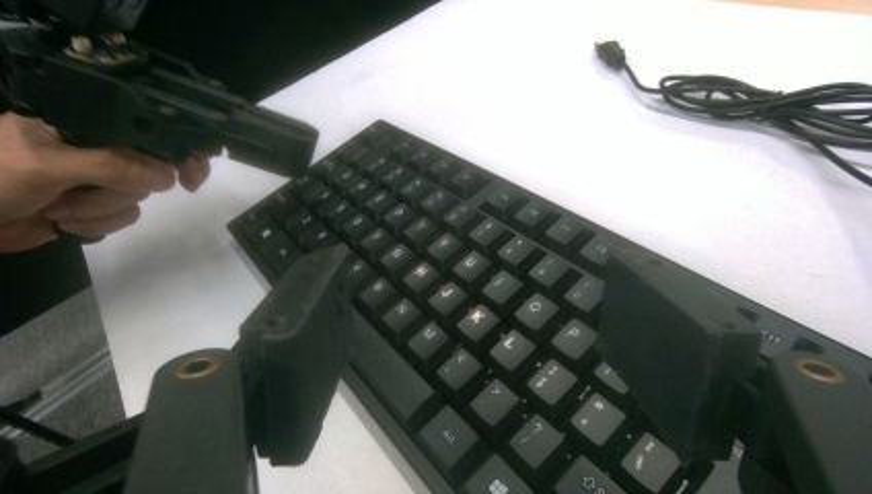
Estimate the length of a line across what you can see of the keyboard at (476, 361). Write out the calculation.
True size ≈ 12.6 cm
Endpoints: (386, 432), (630, 242)
Size in the image = √((630 - 386)² + (432 - 242)²) = 309 px
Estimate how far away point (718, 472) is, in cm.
12.6
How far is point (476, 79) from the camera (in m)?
0.37
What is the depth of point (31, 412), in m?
1.07
